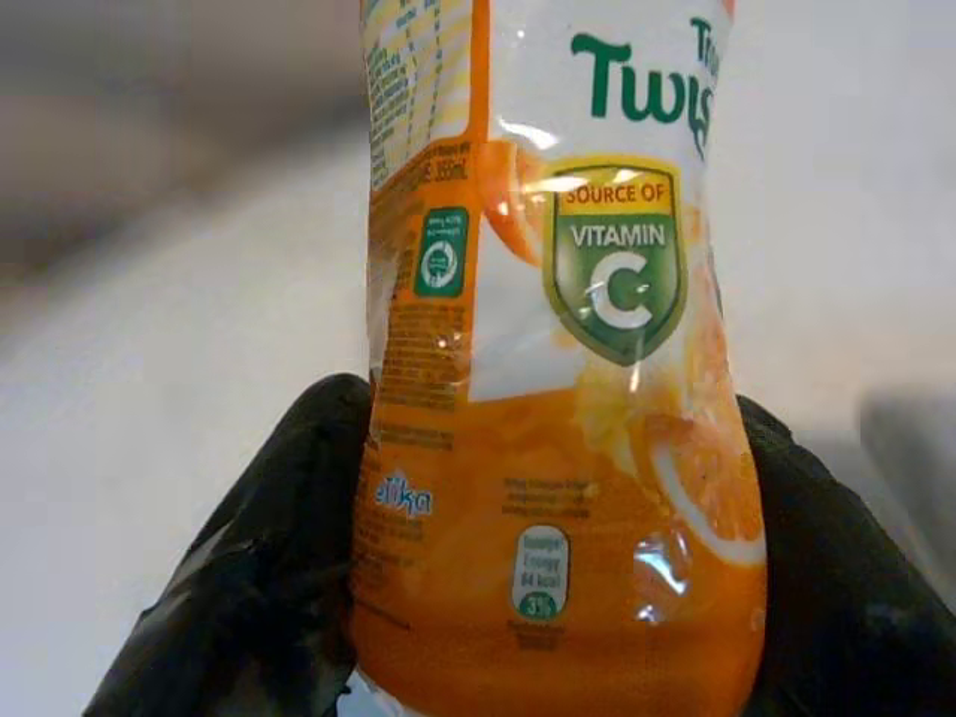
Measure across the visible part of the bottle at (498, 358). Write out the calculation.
Physical span ≈ 4.1 cm
Endpoints: (371, 358), (726, 358)
Apparent span = 726 − 371 = 355 px
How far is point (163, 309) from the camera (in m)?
0.19
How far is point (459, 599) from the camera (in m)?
0.06
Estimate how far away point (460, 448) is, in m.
0.06
